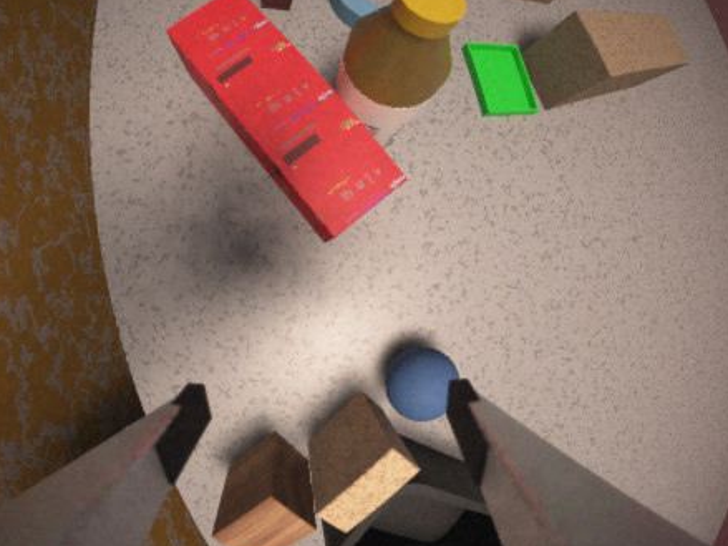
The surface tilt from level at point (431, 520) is 0°.
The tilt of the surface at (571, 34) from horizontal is 90°.
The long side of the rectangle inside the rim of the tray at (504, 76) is 7 cm.
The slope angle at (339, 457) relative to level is 90°.
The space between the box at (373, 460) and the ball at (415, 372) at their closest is 1 cm.
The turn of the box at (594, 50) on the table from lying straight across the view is 24°.
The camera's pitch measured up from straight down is 11°.
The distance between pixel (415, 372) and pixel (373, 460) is 7 cm.
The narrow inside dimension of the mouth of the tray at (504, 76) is 5 cm.
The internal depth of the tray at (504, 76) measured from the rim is 1 cm.
